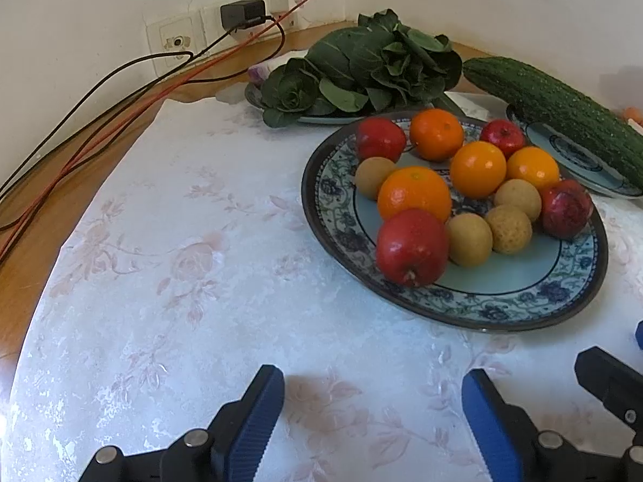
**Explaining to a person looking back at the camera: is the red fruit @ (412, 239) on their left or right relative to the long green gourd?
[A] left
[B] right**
[B] right

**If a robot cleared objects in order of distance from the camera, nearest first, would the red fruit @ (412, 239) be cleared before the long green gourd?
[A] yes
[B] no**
[A] yes

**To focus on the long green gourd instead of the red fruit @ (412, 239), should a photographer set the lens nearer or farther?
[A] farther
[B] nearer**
[A] farther

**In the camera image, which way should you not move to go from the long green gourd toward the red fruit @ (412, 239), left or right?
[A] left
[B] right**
[B] right

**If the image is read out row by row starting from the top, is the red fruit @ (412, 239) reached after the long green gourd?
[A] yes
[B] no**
[A] yes

